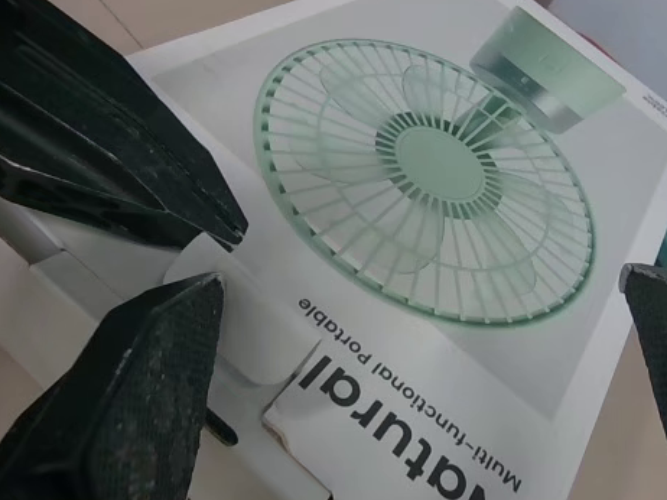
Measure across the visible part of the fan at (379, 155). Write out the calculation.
Real size ~ 9.4 cm
Edge pixels: (266, 81), (579, 285)
Size in pixels = sqrt((579 - 266)**2 + (285 - 81)**2) = 374 px
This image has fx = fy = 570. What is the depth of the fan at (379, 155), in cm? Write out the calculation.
Distance = focal length * real size / size in pixels = 570 * 9.4 / 374 = 14.3 cm
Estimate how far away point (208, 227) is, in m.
0.100
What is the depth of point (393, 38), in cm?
17.6
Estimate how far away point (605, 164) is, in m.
0.179
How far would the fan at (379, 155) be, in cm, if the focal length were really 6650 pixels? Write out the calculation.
Distance = focal length * real size / size in pixels = 6650 * 9.4 / 374 = 167.1 cm
